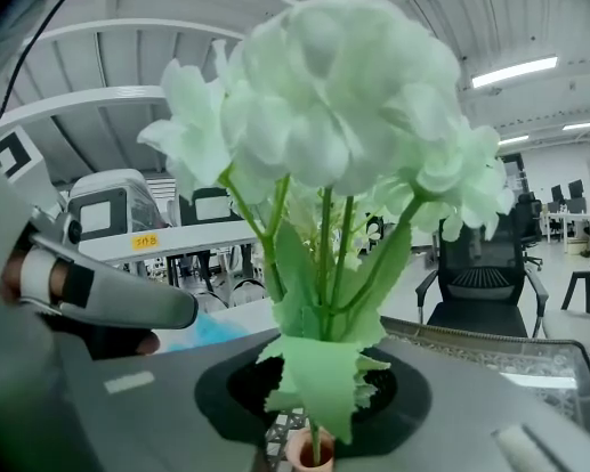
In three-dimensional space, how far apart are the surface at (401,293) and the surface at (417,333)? About 189.7 cm, straight-line.
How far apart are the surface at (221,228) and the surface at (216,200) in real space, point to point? Around 23.5 cm.
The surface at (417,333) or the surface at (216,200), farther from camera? The surface at (216,200), by depth.
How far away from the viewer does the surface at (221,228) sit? Its depth is about 42.7 cm.
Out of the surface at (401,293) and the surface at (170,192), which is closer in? Closer: the surface at (170,192)
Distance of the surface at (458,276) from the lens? Maybe 69.4 cm.
